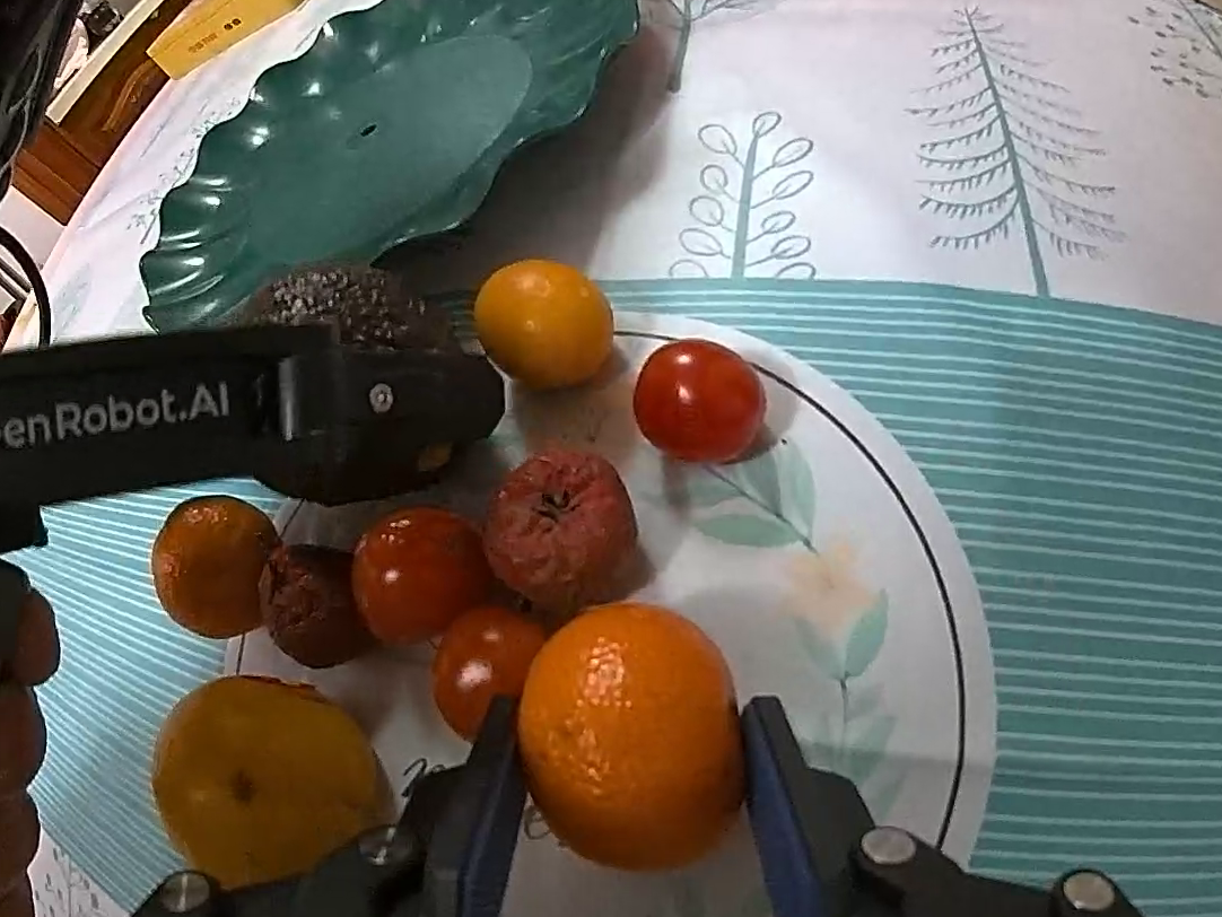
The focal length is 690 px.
Q1. When swapping the yellow-orange fruit at <258, 779> and the orange at <628, 734>, which object travels toward the left of the frame: the orange at <628, 734> or the yellow-orange fruit at <258, 779>?
A1. the orange

Q2. Putting the orange at <628, 734> into the spot the yellow-orange fruit at <258, 779> currently occupies means moving it which way in the image, right or left?
A2. left

